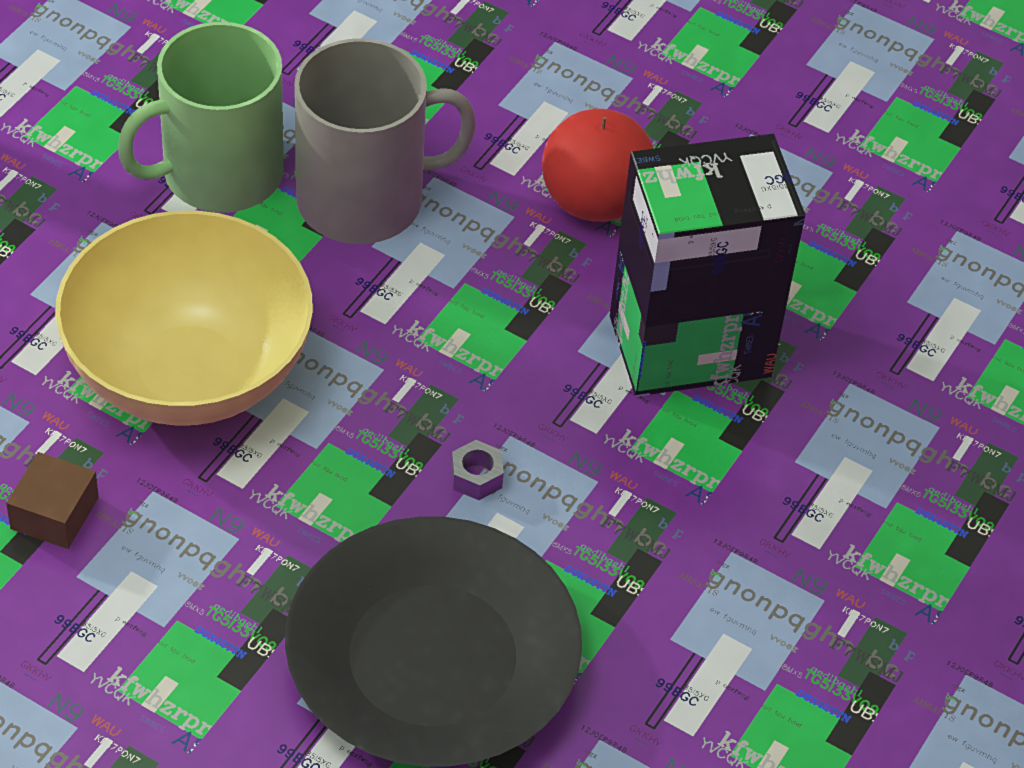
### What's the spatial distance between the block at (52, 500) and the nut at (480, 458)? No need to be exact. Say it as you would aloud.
One foot.

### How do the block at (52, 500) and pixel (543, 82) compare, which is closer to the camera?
The block at (52, 500).

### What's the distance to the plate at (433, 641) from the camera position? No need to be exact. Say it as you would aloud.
Five feet.

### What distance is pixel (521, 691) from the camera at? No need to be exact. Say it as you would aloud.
Five feet.

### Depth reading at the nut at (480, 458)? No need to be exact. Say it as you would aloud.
Six feet.

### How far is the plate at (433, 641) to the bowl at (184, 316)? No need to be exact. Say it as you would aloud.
One foot.

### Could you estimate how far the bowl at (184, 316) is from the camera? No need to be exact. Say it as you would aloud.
Six feet.

